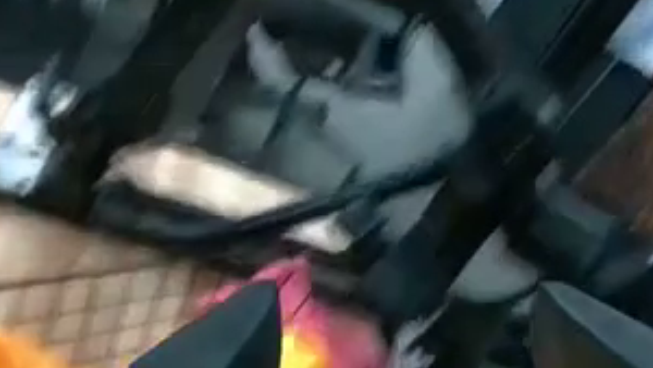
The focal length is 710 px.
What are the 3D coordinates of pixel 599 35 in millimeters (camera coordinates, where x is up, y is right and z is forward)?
(133, 246, 625)

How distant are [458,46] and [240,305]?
1.472 feet

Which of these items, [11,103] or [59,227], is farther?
[11,103]

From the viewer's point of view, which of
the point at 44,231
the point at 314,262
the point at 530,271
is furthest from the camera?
the point at 314,262

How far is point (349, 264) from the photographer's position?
2.705 feet

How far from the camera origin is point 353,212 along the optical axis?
24.97 inches

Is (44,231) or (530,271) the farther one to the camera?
(44,231)

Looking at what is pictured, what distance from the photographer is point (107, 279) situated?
677mm

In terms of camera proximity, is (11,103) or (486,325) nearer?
(486,325)

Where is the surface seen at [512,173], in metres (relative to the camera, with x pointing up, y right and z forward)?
(0.008, 0.139, 0.522)

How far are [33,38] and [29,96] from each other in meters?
1.717

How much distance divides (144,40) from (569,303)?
0.564 metres

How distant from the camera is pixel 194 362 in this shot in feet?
0.249

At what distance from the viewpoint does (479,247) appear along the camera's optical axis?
1.866 feet

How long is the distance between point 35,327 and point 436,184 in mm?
390

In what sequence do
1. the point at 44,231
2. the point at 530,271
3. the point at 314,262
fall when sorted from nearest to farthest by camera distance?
the point at 530,271 → the point at 44,231 → the point at 314,262

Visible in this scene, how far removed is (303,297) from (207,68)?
231mm

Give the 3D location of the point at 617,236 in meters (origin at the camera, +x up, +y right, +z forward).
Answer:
(-0.041, 0.228, 0.543)

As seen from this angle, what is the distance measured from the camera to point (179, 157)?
0.865 m

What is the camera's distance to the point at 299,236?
0.806 meters

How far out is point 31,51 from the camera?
229.8 centimetres

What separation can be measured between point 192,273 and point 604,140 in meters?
2.741

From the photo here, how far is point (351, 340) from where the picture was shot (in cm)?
67.3
